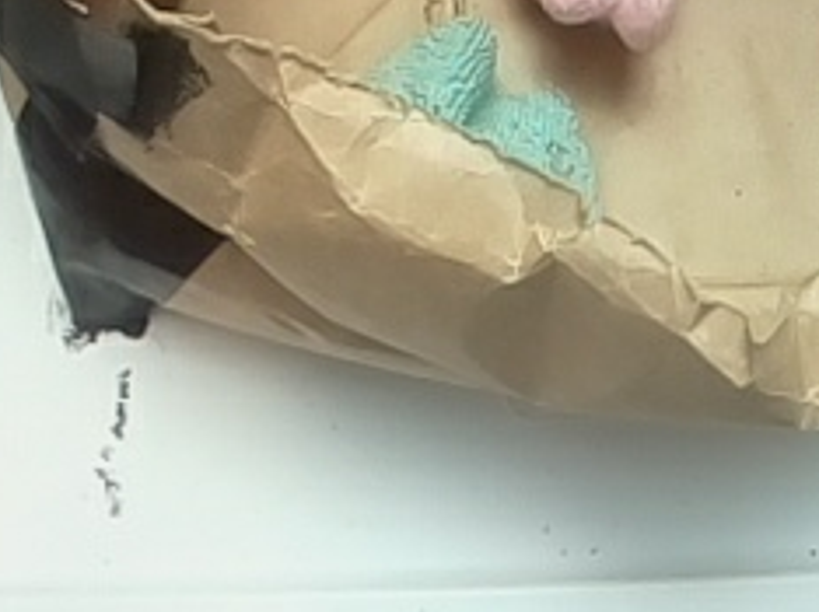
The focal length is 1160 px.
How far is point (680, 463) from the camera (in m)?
0.279
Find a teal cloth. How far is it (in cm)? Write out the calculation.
Position in the image: (442, 71)
Edges: (410, 42), (590, 150)
Span in pixels = √((590 − 410)² + (150 − 42)²) = 210 px
True span ≈ 4.9 cm
Depth = focal length × true span ÷ span in pixels = 1160 × 4.9 ÷ 210 = 27.1 cm
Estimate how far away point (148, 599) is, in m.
0.280
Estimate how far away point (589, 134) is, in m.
0.287
